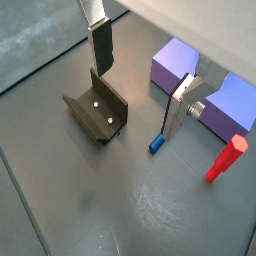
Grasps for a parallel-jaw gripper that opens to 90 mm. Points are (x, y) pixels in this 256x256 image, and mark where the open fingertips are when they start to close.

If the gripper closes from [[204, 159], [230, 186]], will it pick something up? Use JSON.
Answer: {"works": false, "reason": "misses"}

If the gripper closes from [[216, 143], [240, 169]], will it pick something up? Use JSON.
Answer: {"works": true}

